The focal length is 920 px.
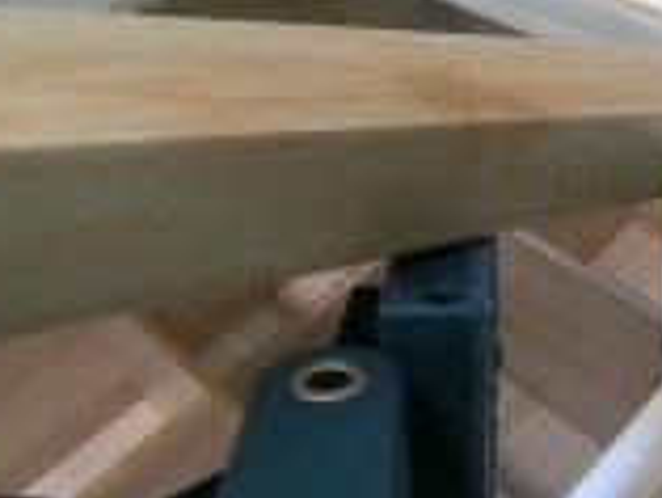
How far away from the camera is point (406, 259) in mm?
86

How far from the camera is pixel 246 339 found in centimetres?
28.9

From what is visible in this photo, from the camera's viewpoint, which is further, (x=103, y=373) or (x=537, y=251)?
(x=103, y=373)

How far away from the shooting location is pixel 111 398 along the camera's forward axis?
0.28 m

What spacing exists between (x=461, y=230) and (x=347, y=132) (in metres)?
0.02

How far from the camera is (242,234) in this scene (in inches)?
2.87

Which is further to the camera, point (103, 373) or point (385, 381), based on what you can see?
point (103, 373)

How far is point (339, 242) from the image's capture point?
79 millimetres

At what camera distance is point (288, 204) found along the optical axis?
0.07 meters

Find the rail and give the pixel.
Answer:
(132, 145)

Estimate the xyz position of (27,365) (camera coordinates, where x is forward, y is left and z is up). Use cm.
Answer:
(25.5, 7.6, -2.9)

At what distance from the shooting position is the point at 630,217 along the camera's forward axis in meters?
0.28

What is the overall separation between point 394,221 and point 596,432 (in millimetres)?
171

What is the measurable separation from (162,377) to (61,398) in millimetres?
26

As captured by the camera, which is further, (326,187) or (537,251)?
(537,251)

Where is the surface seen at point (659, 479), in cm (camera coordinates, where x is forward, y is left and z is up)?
(15.5, -5.8, -4.0)

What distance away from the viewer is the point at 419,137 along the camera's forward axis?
0.255ft
